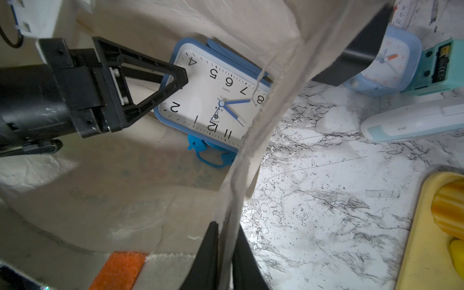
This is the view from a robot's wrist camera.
- the alarm clock @ x=216, y=100 lateral position vs fingertips: 13 millimetres to the left.
- fingertips to the alarm clock @ x=216, y=100 along approach axis: 135 millimetres.
